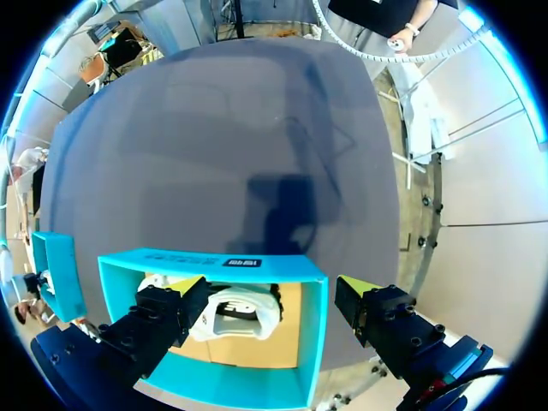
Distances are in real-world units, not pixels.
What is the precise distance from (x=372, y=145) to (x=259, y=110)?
0.896ft

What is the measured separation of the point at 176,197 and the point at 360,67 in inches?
24.88

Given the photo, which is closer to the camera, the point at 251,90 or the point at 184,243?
the point at 184,243

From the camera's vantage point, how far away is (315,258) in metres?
0.339

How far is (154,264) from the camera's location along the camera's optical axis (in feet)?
0.716

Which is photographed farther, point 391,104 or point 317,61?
point 391,104

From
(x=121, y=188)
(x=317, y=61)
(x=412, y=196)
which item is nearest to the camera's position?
(x=121, y=188)

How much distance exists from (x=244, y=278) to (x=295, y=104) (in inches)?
14.70

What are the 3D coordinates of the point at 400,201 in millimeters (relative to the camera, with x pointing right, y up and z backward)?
(969, 59, -1130)

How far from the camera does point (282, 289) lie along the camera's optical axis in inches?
12.97

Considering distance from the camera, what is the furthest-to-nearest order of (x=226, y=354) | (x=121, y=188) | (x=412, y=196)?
1. (x=412, y=196)
2. (x=121, y=188)
3. (x=226, y=354)

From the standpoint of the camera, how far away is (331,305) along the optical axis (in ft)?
1.089

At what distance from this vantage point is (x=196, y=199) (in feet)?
1.134

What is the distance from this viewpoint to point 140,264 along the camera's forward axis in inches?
8.16

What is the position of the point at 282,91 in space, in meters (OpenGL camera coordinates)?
(0.023, 0.283, -0.367)

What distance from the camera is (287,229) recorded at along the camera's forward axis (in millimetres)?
343

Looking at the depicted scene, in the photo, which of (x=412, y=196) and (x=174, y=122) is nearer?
(x=174, y=122)

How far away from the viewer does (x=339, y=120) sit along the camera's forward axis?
1.192ft

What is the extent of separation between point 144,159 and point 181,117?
13.7 cm

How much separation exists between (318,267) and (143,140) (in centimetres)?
51.6

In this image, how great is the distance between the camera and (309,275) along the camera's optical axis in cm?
20.8

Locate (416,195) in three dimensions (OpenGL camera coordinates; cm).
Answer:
(118.1, 11.3, -114.2)

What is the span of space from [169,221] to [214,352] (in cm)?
32.4
